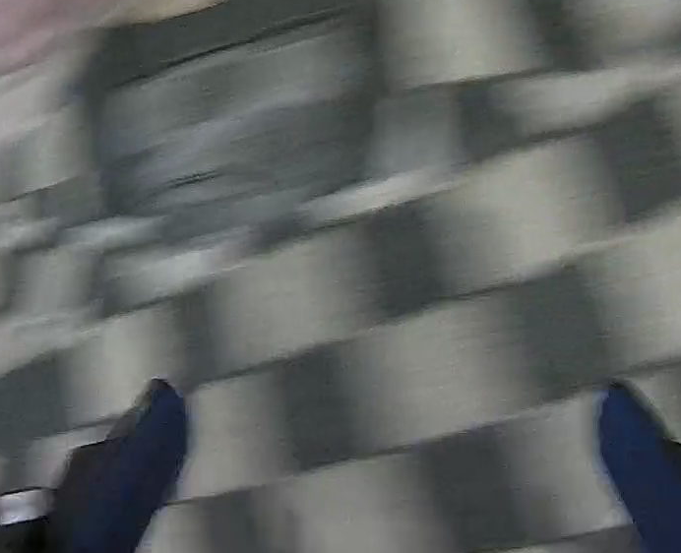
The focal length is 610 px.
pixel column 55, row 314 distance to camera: 320 millimeters
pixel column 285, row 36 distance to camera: 307 millimeters
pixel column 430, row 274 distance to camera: 242 millimeters
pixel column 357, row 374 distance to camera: 244 millimeters
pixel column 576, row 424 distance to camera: 206 millimeters
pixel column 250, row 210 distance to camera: 287 millimeters
